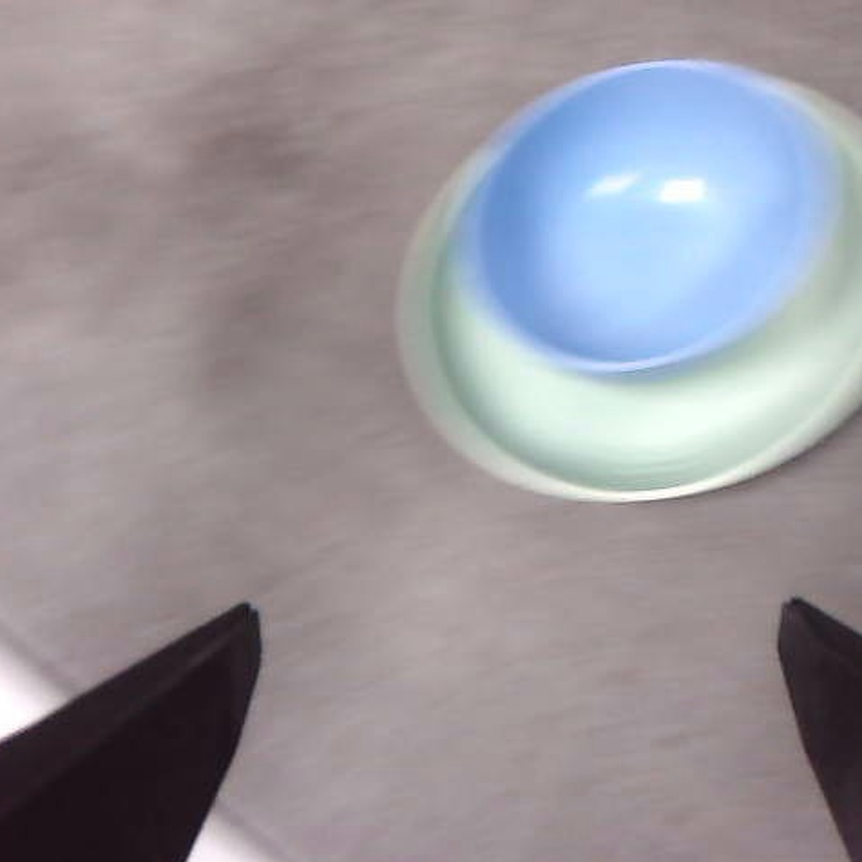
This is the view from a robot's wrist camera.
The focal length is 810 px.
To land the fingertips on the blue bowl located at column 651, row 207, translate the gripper 6 cm to the right, 3 cm up and 28 cm forward.
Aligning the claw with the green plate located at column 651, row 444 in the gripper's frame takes 5 cm to the right and 5 cm down.
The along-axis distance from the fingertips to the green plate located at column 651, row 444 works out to 20 cm.
